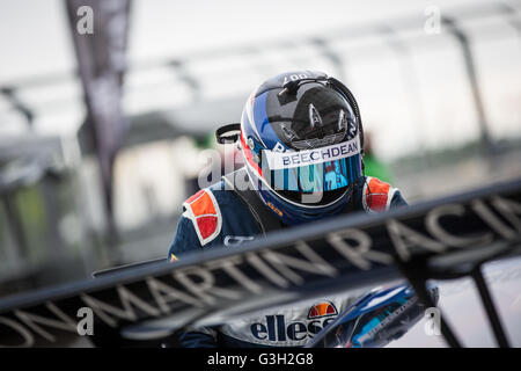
**how far away is the shoulder patch seen at (204, 215) from the camera in this shot
Use centimetres. Tell me briefly.**
166 centimetres, roughly.

**At what distance from the camera does the racing helmet seen at (302, 145) appear in centimetres? Tell me briefly.**
The racing helmet seen at (302, 145) sits about 165 centimetres away.

**How far from the camera would you say the helmet visor is in centimetres? Tell me briefly.**
Somewhere near 165 centimetres.

**ok so the point at (185, 275) and the sponsor decal seen at (313, 155), which one is further away from the camera in this shot
Tell me briefly.**
That's the sponsor decal seen at (313, 155).

**Give me the range from the camera to the racing suit seen at (243, 225). Use centimetres. Tell me briefly.**
It's 168 centimetres away.

**Camera-to-point at (243, 263) range in centimetres? Tell me briefly.**
Roughly 108 centimetres.

